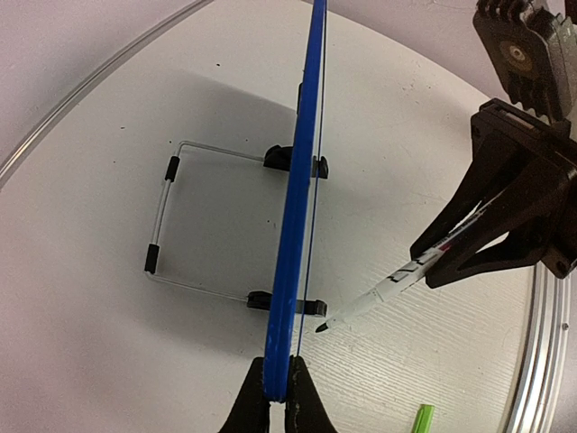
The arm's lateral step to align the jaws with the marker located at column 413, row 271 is 6.2 centimetres right.
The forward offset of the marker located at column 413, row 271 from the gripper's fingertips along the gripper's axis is 4.7 centimetres.
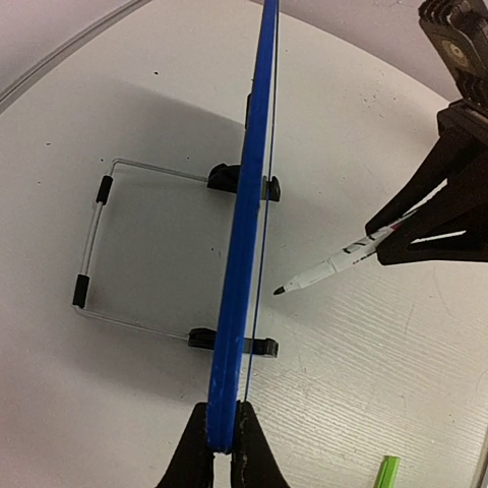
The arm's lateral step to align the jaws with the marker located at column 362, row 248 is 7.0 centimetres right.
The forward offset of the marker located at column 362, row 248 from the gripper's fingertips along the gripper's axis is 9.0 centimetres.
